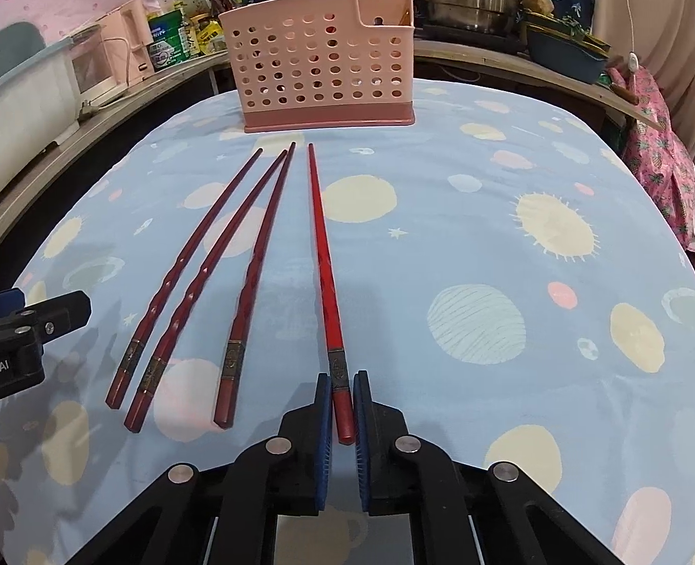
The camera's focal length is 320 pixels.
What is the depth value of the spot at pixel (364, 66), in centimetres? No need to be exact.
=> 25cm.
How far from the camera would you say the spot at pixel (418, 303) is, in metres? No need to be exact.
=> 0.15m.
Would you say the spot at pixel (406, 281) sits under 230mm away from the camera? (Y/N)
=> Y.
